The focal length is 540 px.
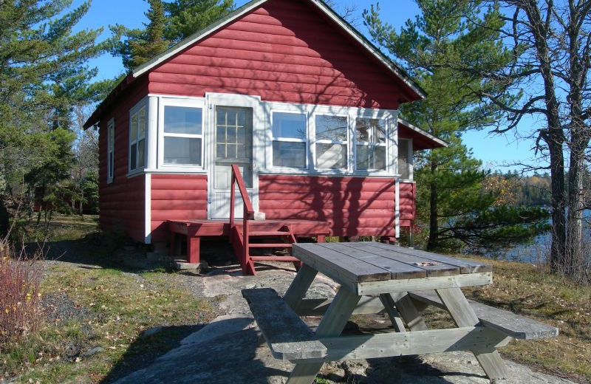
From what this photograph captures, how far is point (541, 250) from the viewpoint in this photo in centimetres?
1159

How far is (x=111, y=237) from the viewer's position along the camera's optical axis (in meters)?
11.5

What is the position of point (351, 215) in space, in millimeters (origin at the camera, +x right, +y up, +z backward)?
(1171, -489, -11273)

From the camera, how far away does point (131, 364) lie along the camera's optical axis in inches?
191

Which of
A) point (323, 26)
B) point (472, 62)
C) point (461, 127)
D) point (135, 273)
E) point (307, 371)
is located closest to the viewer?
point (307, 371)

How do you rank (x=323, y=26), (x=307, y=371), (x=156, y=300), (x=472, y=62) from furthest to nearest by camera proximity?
(x=472, y=62) > (x=323, y=26) > (x=156, y=300) > (x=307, y=371)

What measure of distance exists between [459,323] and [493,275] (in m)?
6.33

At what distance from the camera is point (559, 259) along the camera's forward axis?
1077cm

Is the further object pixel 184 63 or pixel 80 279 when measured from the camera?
pixel 184 63

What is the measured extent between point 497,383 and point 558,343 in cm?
224

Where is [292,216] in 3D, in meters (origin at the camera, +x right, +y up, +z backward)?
(-0.05, -0.48, -10.74)

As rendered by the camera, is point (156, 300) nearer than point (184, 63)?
Yes

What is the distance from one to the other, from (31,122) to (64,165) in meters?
7.57

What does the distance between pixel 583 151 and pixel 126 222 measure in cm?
937

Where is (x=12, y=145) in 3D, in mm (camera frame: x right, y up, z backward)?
(-8906, 1455, -16922)

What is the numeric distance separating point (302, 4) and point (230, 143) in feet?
10.5

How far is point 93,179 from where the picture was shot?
2998 cm

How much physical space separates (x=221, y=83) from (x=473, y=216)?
11929 mm

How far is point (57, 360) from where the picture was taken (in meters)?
4.90

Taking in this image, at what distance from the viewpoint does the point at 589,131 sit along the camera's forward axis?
9.94 metres

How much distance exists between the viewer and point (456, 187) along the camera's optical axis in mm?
17875

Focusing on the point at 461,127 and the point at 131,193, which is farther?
the point at 461,127

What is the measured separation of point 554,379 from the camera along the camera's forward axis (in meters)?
4.40
